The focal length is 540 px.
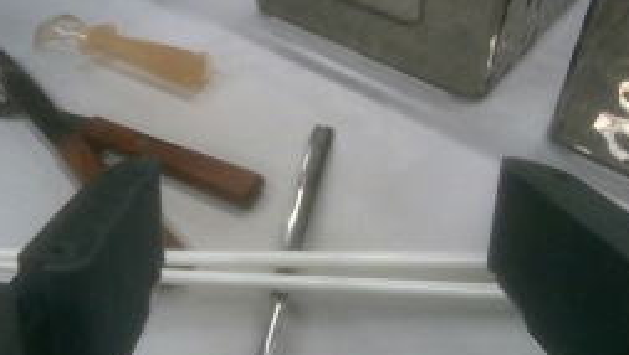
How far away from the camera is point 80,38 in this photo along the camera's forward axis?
1.041 feet

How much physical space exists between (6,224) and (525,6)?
0.823 ft

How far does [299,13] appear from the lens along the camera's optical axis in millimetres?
302

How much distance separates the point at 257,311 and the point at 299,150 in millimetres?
82

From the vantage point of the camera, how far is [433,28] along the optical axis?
247mm

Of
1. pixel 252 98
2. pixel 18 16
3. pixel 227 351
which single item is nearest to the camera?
pixel 227 351

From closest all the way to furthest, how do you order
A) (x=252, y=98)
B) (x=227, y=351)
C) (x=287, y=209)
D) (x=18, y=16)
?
(x=227, y=351), (x=287, y=209), (x=252, y=98), (x=18, y=16)

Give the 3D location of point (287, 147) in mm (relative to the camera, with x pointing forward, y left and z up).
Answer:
(251, 13, 14)

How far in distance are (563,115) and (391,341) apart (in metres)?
0.121

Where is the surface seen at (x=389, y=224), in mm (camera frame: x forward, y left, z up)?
(221, -29, -19)

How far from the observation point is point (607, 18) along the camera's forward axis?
0.192 meters

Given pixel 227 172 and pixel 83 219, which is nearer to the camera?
pixel 83 219

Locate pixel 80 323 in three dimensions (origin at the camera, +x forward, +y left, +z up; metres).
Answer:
(0.066, 0.029, -0.018)

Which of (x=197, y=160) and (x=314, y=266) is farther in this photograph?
(x=197, y=160)

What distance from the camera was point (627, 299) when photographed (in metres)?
0.071

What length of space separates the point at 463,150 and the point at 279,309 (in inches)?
4.36

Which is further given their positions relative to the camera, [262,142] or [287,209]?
[262,142]

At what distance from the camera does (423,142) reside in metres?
0.249

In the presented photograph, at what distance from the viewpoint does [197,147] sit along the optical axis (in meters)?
0.254

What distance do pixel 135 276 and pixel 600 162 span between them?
8.25 inches

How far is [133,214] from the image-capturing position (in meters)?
0.083

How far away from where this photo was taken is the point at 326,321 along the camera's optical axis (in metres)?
0.195

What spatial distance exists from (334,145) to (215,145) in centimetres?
5.6
